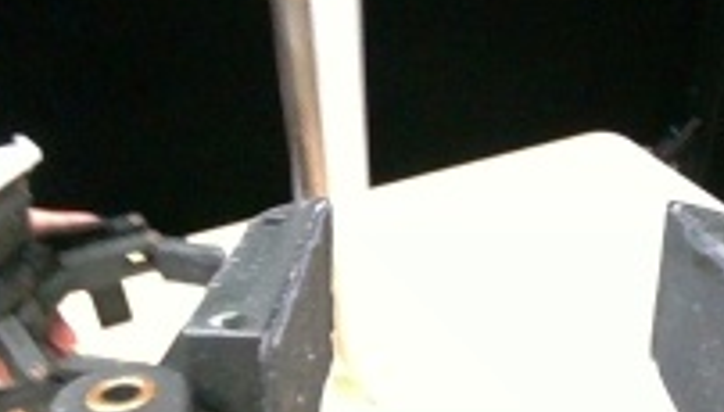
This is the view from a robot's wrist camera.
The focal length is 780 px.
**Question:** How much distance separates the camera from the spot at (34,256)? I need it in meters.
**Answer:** 0.389

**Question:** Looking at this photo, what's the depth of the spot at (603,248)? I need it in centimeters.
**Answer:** 55.0

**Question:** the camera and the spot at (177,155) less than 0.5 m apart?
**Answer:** No.

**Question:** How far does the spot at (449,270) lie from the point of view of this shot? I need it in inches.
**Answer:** 21.3

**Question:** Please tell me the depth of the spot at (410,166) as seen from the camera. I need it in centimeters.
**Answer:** 126.2

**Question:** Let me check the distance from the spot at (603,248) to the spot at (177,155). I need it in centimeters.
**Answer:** 73.4

